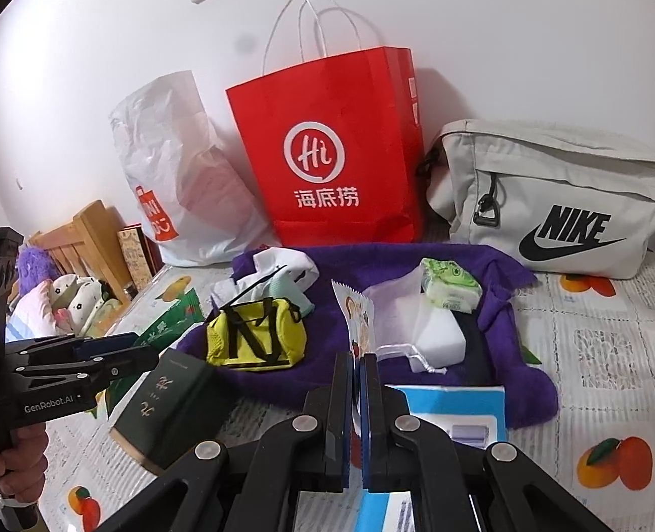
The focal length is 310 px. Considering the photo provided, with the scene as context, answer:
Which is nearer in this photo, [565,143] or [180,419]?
[180,419]

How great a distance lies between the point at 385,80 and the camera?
0.29m

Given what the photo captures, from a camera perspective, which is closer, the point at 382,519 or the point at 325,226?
the point at 382,519

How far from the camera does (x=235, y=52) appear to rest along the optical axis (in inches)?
17.09

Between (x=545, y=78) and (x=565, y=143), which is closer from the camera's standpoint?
(x=565, y=143)

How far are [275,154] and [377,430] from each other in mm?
392

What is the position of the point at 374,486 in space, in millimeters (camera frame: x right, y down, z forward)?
(10, 54, 62)

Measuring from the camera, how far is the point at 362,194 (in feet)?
1.27

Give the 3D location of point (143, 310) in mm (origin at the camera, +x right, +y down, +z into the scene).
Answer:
(-328, 73, 477)

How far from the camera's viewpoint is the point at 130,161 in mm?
399

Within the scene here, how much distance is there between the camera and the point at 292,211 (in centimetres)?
45.6

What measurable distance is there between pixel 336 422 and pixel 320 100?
34.7 cm

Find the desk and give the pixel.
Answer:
(651,368)

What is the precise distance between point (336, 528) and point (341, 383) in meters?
0.18

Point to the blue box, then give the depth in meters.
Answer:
(449,408), 0.177 meters

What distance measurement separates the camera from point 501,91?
33.8 centimetres

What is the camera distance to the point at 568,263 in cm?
29.1

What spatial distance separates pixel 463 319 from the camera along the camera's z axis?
27.8 centimetres

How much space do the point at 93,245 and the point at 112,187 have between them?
0.647 feet
